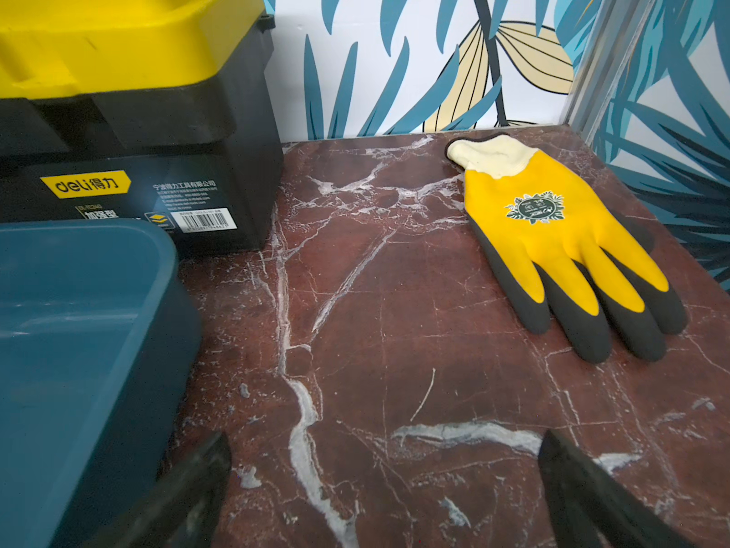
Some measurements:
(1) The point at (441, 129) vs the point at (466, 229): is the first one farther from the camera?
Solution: yep
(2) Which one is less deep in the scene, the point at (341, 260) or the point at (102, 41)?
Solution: point at (102, 41)
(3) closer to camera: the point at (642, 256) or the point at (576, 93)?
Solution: point at (642, 256)
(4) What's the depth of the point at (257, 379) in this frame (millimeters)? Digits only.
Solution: 203
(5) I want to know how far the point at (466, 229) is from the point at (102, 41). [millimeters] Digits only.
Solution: 257
